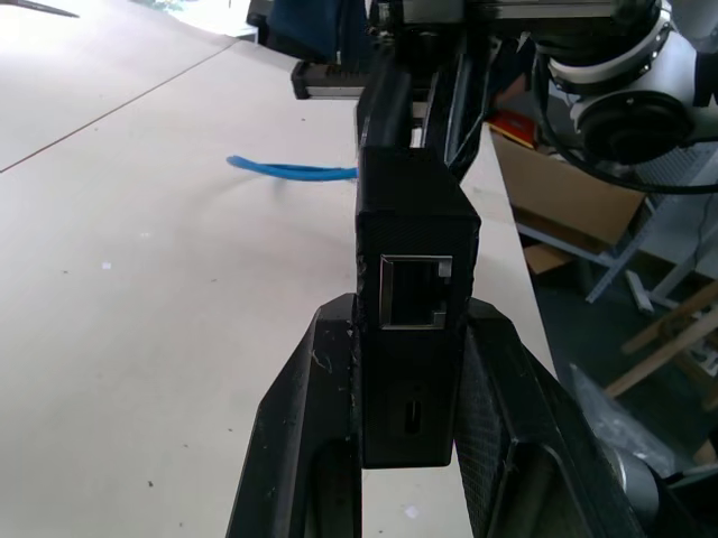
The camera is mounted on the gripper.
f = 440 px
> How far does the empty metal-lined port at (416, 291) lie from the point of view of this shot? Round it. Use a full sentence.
The camera's distance to the empty metal-lined port at (416, 291) comes out to 3 inches.
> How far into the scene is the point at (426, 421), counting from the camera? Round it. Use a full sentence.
The depth at the point at (426, 421) is 3 inches.
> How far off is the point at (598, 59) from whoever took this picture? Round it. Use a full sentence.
From where the picture was taken, the point at (598, 59) is about 9 inches away.
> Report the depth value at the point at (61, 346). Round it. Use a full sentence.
In camera coordinates, the point at (61, 346) has a depth of 8 inches.
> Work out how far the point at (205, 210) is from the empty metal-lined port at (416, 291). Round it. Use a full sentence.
The vector from the point at (205, 210) to the empty metal-lined port at (416, 291) has a length of 11 inches.
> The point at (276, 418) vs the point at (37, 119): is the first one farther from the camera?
No
